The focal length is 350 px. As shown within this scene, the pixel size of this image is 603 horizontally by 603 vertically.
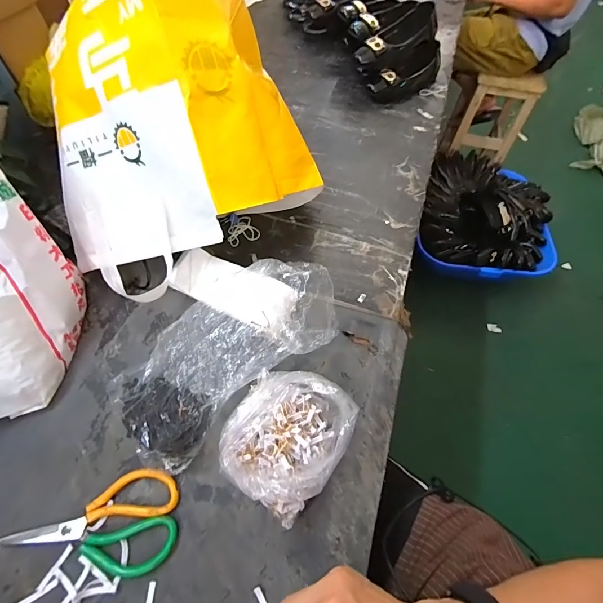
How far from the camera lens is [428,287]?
1300mm

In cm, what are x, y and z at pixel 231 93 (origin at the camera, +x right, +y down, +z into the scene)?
(-9.0, -26.7, 44.8)

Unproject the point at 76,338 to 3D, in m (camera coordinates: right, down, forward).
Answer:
(-0.338, 0.055, 0.523)

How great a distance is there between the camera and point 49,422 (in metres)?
0.480

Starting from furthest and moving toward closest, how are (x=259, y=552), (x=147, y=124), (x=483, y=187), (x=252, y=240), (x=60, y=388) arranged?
(x=483, y=187) → (x=252, y=240) → (x=60, y=388) → (x=147, y=124) → (x=259, y=552)

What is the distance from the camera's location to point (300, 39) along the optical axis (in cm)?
100.2

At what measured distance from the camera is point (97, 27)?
429mm

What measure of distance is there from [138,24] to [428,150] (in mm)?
573

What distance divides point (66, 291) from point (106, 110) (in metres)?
0.250

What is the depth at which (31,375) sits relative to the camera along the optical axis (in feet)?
1.476

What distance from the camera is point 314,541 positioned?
1.326 feet

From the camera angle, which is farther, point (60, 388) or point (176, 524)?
point (60, 388)

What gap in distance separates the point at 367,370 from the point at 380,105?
26.26 inches

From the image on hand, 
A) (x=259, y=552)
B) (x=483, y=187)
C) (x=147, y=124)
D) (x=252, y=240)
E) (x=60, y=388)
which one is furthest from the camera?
(x=483, y=187)

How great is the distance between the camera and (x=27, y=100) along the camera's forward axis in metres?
0.711

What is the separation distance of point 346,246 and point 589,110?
2230mm

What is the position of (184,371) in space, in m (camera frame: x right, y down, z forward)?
(-0.136, 0.082, 0.405)

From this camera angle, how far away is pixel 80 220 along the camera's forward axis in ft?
1.763

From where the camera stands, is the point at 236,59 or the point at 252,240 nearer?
the point at 236,59

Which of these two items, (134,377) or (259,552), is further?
(134,377)

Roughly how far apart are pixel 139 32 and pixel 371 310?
18.15 inches

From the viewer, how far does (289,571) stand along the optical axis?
39.4cm

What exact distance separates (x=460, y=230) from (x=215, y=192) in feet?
4.053
